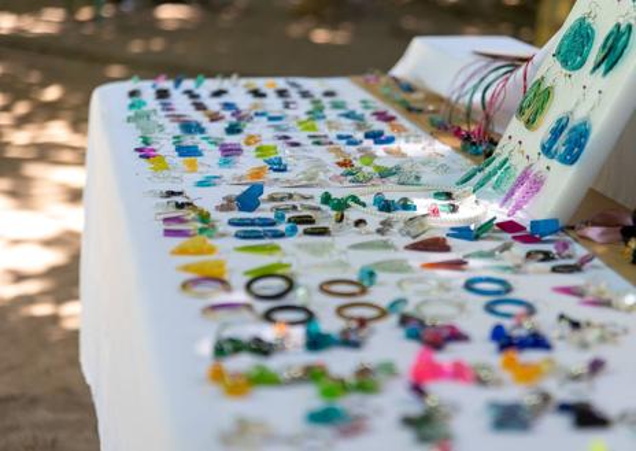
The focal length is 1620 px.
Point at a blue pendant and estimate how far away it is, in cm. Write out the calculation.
Pixel: (576, 45)
Edge pixels: (565, 69), (587, 19)
Span in pixels = sqrt((587 - 565)^2 + (69 - 19)^2) = 55 px
True span: about 4.2 cm
Depth = focal length * true span / span in pixels = 1620 * 4.2 / 55 = 123.7 cm
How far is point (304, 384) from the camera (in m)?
0.941
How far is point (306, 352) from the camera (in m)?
0.978
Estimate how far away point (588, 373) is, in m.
0.960
